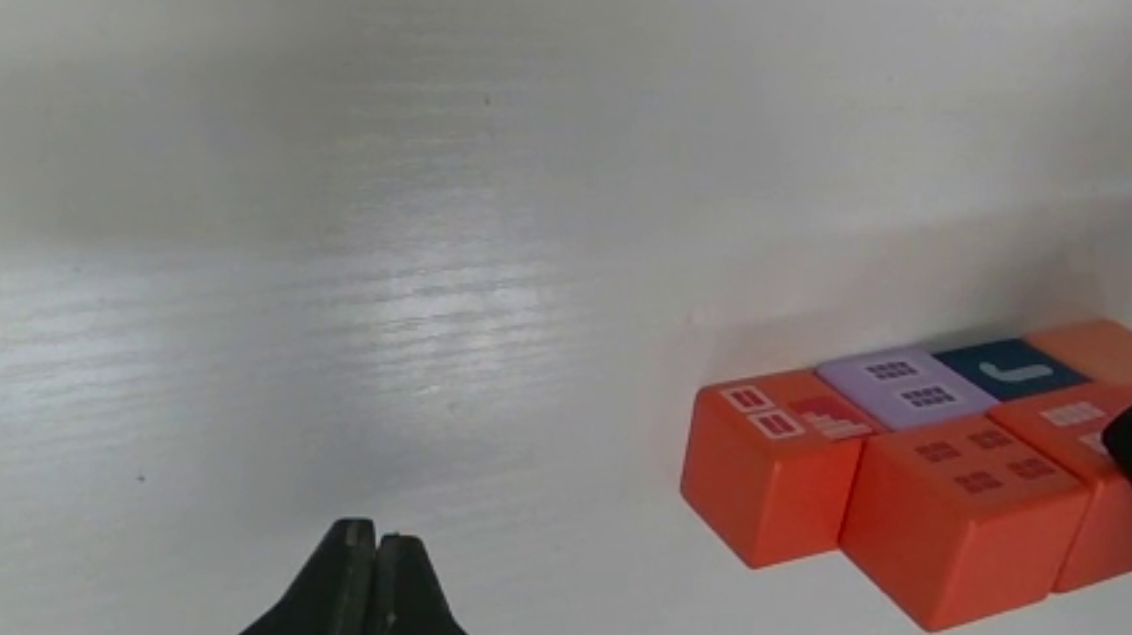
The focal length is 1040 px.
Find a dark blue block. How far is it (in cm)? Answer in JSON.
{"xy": [1009, 371], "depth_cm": 23.7}
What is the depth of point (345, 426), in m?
0.20
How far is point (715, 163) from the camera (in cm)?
19.9
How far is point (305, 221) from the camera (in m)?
0.18
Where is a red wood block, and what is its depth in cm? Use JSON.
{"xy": [1109, 352], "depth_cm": 24.3}
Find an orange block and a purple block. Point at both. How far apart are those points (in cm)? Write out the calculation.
Orange block: pixel (962, 523), depth ≈ 18.8 cm
Purple block: pixel (904, 387), depth ≈ 22.6 cm
Difference across the image ≈ 2.8 cm
Depth difference = 22.6 - 18.8 = 3.8 cm
Distance = sqrt(difference across the image^2 + depth difference^2) = sqrt(2.8^2 + 3.8^2) = 4.7 cm
